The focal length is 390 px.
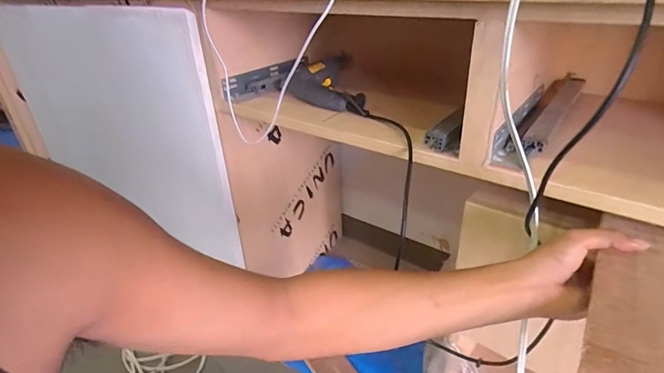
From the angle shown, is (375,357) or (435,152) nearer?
(435,152)

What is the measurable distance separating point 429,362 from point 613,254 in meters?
0.53

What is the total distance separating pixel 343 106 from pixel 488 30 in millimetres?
326

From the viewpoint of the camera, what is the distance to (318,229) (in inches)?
47.51

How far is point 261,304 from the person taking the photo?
32.9 cm

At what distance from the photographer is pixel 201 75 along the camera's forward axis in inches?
30.73

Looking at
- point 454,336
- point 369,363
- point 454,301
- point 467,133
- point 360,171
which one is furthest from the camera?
point 360,171

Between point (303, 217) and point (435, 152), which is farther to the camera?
point (303, 217)

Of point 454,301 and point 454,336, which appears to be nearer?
point 454,301

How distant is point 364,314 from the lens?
39.0 cm

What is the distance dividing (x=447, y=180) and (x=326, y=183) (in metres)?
0.37

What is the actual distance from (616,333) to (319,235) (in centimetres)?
92.3

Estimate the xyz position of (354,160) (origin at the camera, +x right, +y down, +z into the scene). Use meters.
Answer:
(0.071, -0.082, 1.207)

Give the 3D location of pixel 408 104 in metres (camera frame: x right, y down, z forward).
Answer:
(0.161, -0.172, 0.811)

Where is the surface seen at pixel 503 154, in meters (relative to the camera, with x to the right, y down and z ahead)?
(0.238, -0.045, 0.535)

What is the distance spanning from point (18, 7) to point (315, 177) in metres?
0.98

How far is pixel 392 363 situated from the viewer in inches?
37.01

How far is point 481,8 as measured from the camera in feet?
1.37

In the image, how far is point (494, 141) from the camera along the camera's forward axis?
506mm

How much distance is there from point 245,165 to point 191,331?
699mm

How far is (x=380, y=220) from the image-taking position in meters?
1.28

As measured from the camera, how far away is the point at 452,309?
39.9cm

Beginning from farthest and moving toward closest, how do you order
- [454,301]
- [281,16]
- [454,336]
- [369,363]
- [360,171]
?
[360,171]
[369,363]
[454,336]
[281,16]
[454,301]
